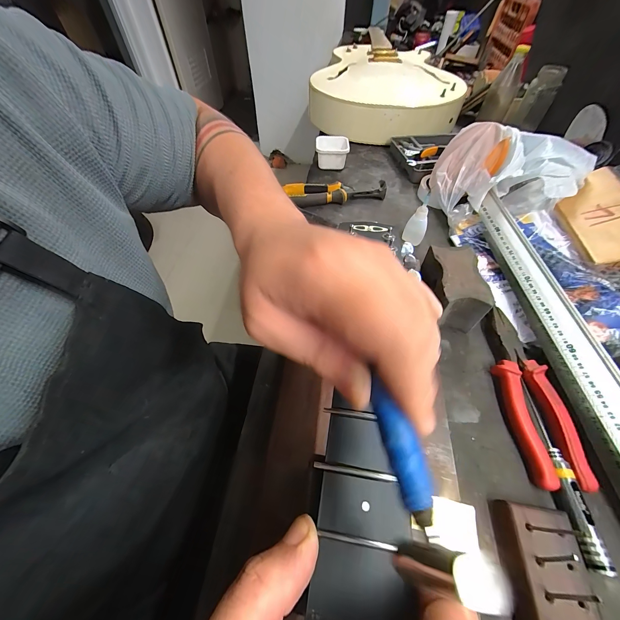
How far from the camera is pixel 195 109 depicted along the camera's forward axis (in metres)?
0.287

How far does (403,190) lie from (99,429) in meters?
0.609

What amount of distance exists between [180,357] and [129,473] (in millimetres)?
113

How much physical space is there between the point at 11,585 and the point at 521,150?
2.095 feet

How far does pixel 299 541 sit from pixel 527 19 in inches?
49.27

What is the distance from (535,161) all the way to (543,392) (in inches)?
13.28

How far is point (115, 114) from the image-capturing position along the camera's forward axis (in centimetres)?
20.9

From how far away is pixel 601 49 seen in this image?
0.537 m

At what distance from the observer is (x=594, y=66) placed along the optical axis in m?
0.550

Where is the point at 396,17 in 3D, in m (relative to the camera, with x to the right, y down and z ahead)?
(0.413, -1.402, 1.257)

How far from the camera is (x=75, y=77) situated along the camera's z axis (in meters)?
0.186

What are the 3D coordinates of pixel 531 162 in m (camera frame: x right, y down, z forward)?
(0.333, -0.222, 0.394)

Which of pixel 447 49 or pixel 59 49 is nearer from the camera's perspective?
pixel 59 49

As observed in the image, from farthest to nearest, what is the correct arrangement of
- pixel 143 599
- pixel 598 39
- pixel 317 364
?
pixel 598 39, pixel 143 599, pixel 317 364

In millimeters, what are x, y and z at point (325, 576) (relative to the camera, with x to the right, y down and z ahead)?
(9, 148, 146)

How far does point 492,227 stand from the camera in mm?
405

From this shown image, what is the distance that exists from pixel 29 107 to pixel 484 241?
521 millimetres

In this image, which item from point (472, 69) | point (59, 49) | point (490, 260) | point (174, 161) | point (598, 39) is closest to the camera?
point (59, 49)

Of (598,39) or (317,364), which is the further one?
(598,39)

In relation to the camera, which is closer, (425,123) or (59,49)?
(59,49)

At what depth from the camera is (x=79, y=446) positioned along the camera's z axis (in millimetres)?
166

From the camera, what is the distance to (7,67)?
0.501ft

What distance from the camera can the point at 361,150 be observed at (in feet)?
2.189
